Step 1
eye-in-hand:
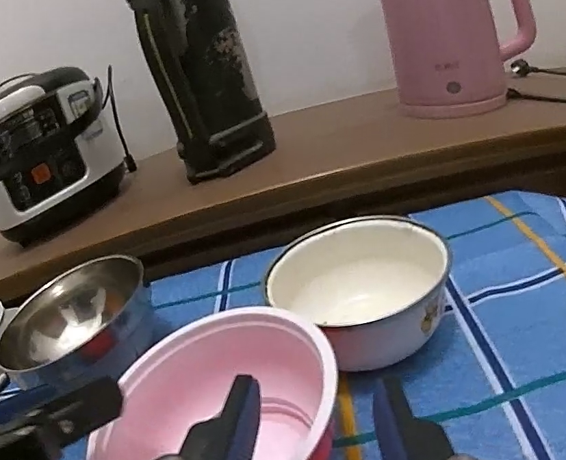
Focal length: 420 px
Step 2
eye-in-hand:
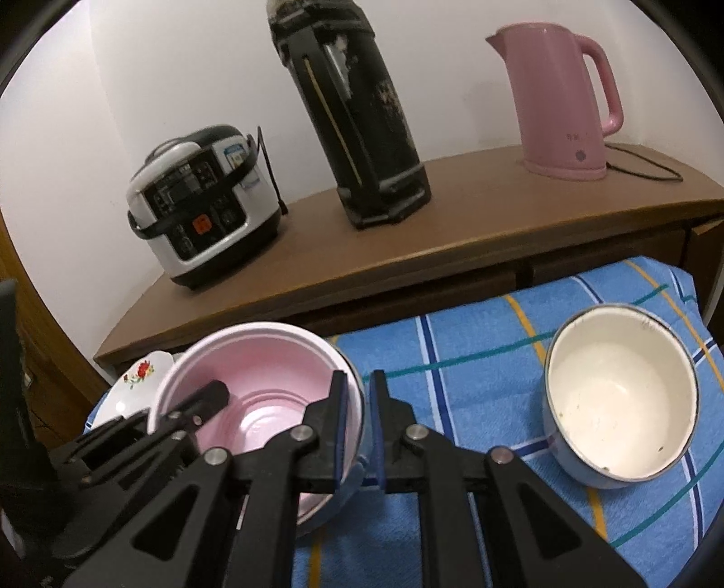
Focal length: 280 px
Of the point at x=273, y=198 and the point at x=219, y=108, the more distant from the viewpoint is the point at x=219, y=108.
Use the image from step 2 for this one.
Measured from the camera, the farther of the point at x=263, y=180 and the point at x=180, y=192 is the point at x=263, y=180.
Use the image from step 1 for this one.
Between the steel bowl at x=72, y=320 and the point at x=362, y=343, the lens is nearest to the point at x=362, y=343.
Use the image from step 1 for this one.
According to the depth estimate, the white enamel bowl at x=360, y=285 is 26.5cm from the camera.
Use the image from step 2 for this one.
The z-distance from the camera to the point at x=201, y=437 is 14.3cm.
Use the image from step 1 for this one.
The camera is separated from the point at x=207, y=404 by 20.2cm.
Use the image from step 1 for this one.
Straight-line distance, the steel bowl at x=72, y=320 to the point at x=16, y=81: 38.8cm.
